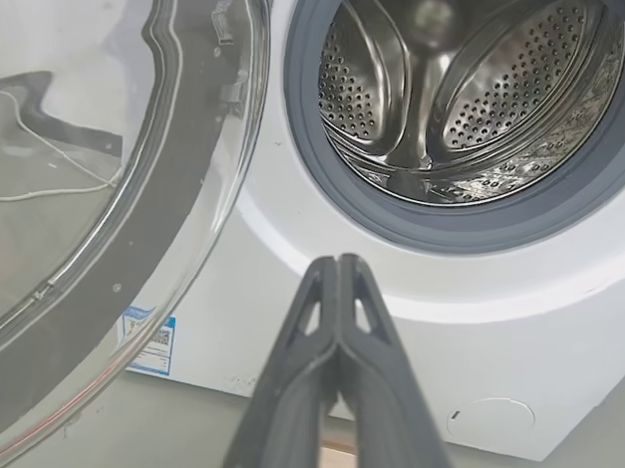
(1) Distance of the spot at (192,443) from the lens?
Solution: Maybe 24.3 in.
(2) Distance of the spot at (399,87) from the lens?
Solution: Maybe 31.3 in.
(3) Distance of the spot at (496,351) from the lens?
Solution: Maybe 21.9 in.
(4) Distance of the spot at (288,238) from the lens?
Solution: Maybe 20.6 in.
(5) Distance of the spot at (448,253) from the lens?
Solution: Maybe 20.1 in.
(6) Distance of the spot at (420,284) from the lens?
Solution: Maybe 21.0 in.
